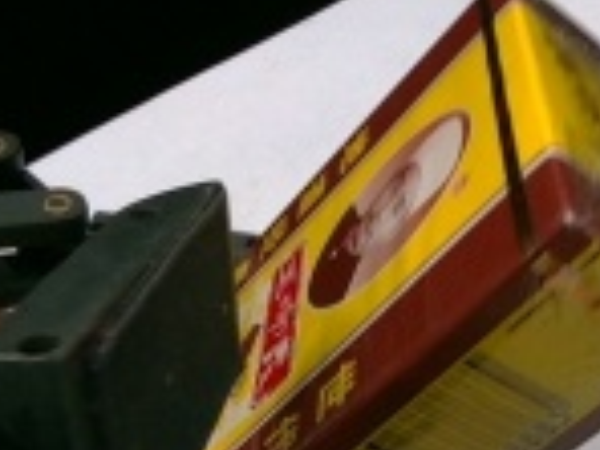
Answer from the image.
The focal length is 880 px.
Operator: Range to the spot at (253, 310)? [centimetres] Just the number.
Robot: 13.8
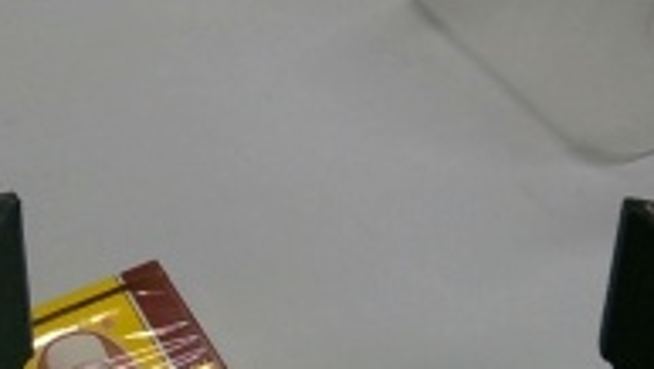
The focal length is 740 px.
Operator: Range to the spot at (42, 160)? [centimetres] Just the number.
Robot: 23.4
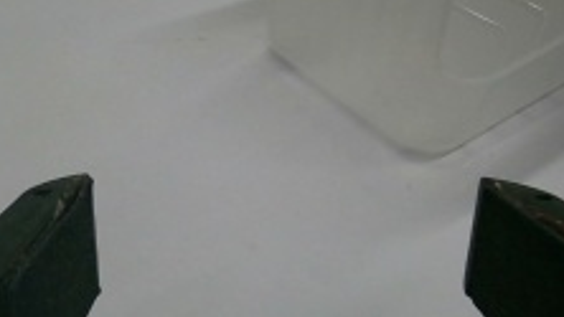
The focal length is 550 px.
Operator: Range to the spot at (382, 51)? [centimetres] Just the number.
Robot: 25.0
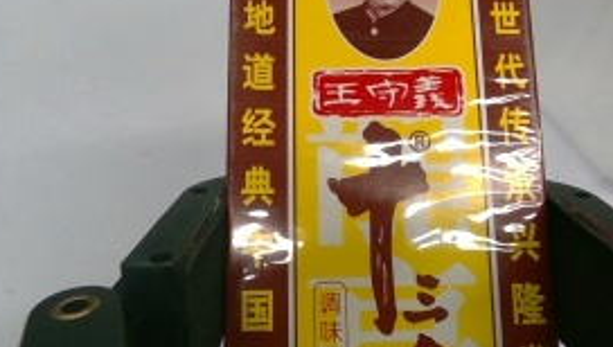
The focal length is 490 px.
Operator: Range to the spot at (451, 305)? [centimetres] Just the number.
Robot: 7.8
